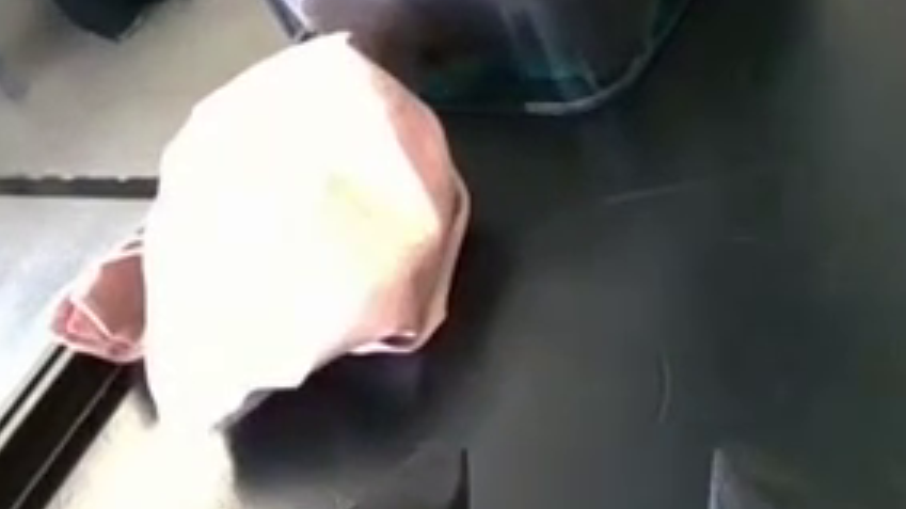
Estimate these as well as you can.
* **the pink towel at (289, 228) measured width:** 142 mm
